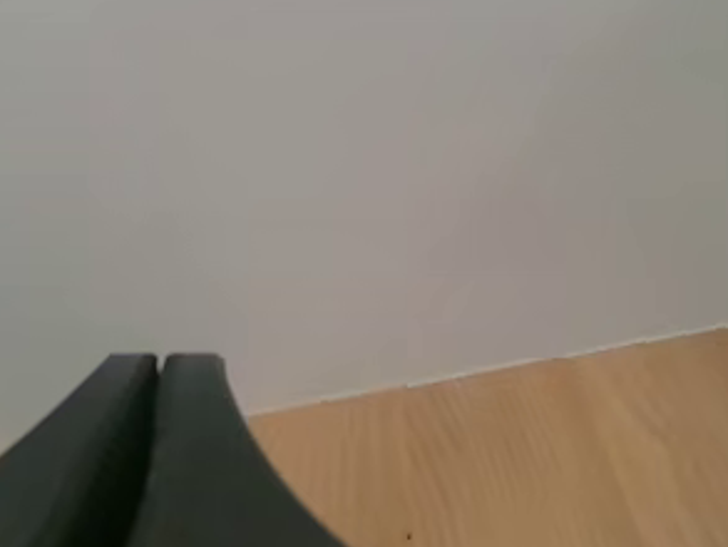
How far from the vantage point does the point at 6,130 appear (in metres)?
0.471

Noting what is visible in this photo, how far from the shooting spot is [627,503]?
40.5cm

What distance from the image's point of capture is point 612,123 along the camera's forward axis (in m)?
0.475

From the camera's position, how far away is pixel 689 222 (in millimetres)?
502

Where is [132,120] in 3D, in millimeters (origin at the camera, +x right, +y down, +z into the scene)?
(-115, -76, 469)

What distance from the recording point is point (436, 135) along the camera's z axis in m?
0.476

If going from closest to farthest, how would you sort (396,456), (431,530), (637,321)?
(431,530) < (396,456) < (637,321)

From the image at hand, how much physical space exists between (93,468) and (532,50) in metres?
0.402

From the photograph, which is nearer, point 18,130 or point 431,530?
point 431,530

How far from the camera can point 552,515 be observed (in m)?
0.406

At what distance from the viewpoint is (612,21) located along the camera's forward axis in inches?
17.71

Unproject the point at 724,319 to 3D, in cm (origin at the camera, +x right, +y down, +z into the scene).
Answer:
(17.9, 2.1, 50.8)

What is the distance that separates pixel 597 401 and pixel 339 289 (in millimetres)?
140

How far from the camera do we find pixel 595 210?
1.635 ft

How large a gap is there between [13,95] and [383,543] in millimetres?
272

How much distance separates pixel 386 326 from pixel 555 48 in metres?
0.172

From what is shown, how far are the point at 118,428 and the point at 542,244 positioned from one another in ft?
1.401

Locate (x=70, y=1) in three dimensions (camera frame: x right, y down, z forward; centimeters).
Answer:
(-13.9, -12.9, 43.6)

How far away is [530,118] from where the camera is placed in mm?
473

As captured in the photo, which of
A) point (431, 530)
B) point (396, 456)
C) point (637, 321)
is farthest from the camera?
point (637, 321)

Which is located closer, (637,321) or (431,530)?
(431,530)

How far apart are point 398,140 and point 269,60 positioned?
7.5 centimetres

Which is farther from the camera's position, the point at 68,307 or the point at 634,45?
the point at 68,307
